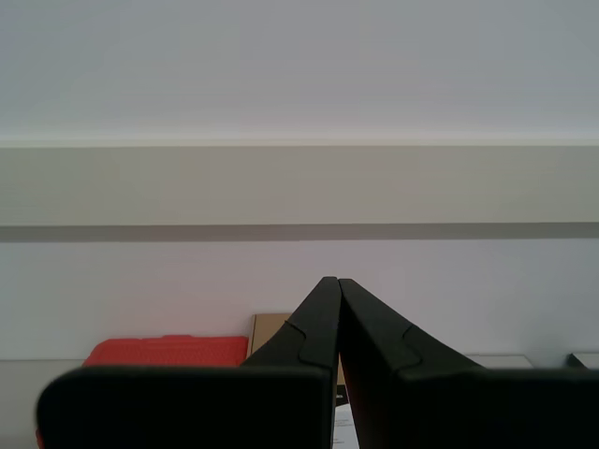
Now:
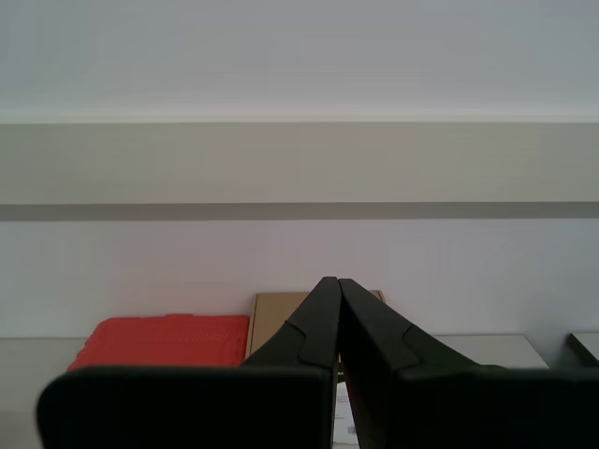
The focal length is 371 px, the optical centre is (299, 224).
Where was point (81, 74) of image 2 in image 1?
out of view
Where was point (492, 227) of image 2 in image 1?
out of view
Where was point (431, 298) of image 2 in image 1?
out of view
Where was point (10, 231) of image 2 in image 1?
out of view
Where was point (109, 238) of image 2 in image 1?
out of view
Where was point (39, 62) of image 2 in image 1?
out of view
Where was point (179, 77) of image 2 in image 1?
out of view
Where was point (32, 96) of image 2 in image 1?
out of view
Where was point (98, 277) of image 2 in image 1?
out of view
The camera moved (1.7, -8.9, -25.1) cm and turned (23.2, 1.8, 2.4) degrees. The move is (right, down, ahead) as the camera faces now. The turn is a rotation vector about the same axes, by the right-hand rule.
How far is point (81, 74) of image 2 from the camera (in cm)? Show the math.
Match in image 1: out of view, so can't triangulate
Depth by eye ≈ 37.3 cm
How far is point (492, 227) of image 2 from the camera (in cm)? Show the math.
Match in image 1: out of view, so can't triangulate
Depth by eye ≈ 44.5 cm
